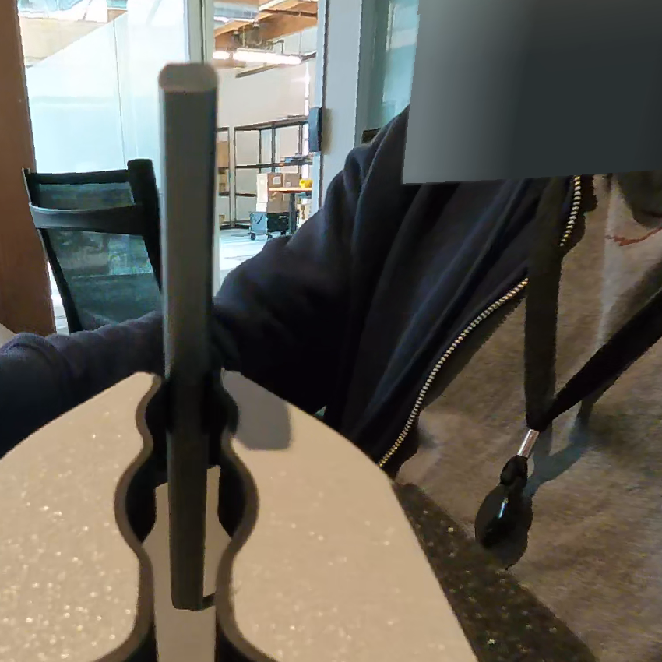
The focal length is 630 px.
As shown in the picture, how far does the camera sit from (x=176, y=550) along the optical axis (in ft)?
0.458

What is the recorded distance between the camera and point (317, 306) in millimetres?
539

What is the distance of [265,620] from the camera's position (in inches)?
2.68

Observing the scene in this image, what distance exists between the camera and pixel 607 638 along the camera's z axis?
304mm

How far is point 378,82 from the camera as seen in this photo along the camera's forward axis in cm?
241.7

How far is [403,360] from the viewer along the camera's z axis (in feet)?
1.436

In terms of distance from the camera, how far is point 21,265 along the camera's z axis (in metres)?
1.635

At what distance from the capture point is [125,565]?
7.2 centimetres

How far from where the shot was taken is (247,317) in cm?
53.4
